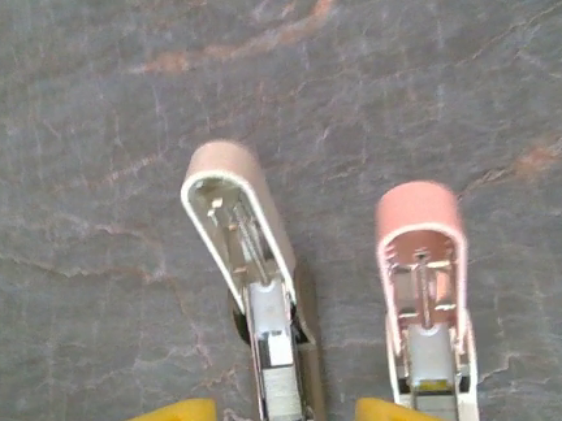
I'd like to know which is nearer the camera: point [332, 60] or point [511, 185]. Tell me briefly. Point [511, 185], it seems.
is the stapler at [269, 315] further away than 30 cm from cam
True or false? False.
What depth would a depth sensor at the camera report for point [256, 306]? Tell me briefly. Looks like 18.2 cm.
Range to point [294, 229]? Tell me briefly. Around 20.7 cm.
